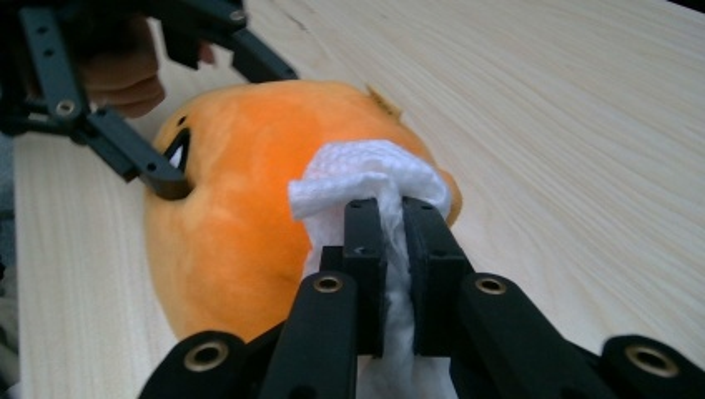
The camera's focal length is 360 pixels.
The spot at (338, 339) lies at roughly 5 cm from the camera.
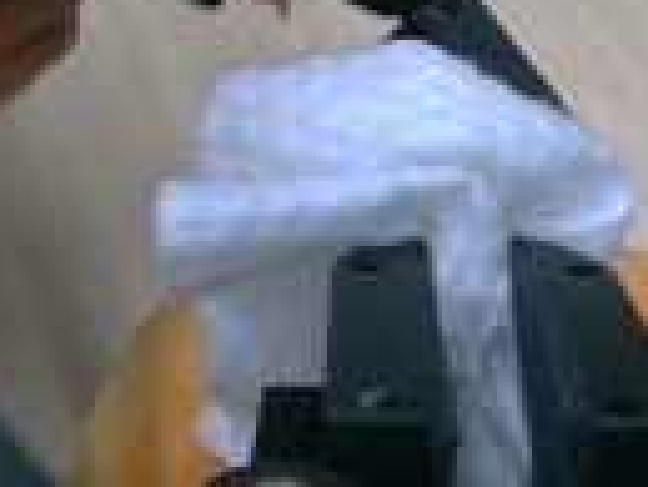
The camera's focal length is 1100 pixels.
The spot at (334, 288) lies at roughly 9 cm from the camera.
